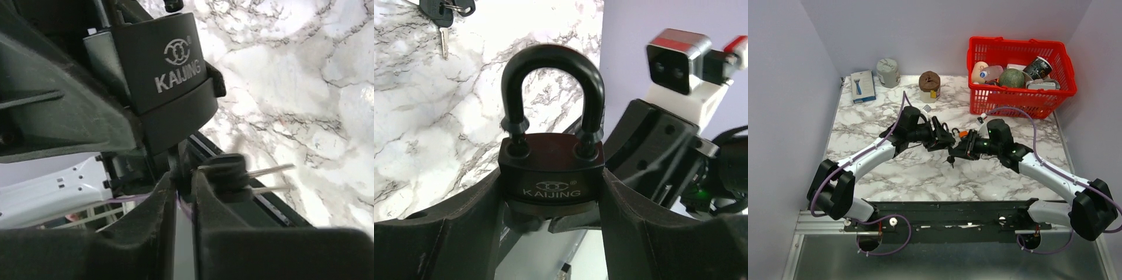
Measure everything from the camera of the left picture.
Input: distance from camera to the key near (174, 160)? Use cm. Return JSON.
Output: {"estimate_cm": 13.5}
Input: Check the distance from my fingertips to the spare keys near (230, 171). Use cm. Return JSON.
Output: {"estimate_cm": 2.4}
Input: To get my fingers lined up with the key near (174, 160), which way and how far do I move sideways? Use cm. Return JSON. Positive means right.
Output: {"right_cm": -0.5}
